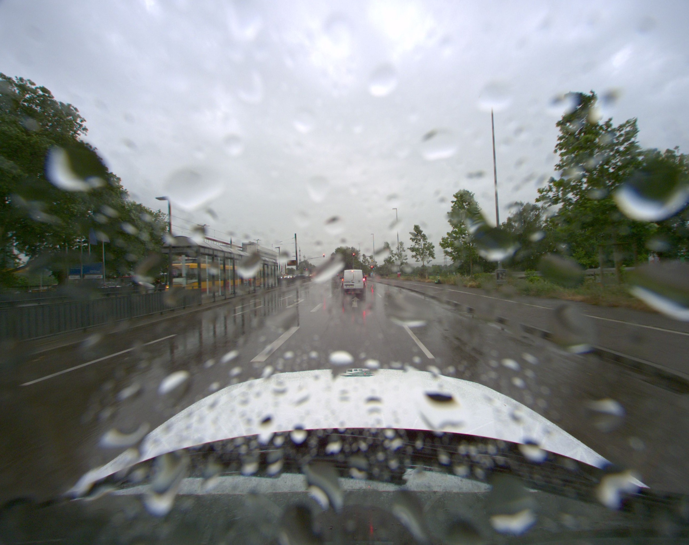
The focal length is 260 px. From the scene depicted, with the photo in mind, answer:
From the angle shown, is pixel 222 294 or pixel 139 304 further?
pixel 222 294

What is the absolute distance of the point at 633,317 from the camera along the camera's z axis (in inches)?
255

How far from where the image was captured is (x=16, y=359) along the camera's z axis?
4651 millimetres

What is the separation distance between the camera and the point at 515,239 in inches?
2081

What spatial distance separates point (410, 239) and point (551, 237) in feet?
117

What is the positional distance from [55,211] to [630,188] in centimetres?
3882

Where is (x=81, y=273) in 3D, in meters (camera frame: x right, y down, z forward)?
(-31.30, 0.34, 30.13)

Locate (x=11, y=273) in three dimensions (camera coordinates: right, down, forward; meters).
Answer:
(-31.97, 0.26, 24.36)

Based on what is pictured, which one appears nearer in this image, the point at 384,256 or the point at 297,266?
the point at 297,266

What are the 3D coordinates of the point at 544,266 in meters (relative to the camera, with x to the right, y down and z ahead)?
(37.98, -0.87, 50.15)

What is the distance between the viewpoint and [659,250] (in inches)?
1123

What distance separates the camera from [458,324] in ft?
23.9

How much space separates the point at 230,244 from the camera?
46.2m

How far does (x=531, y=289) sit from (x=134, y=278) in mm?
64145

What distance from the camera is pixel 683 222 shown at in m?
27.9

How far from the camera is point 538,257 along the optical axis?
5228 cm

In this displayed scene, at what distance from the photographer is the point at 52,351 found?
17.2 feet

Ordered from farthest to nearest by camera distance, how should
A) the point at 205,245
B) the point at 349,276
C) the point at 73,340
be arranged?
the point at 349,276, the point at 205,245, the point at 73,340

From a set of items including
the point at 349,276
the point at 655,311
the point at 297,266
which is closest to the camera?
the point at 655,311

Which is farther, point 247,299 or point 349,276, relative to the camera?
point 349,276

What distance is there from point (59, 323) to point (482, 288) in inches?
747

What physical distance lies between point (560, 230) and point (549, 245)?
49148 millimetres

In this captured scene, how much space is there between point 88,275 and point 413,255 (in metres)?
42.6
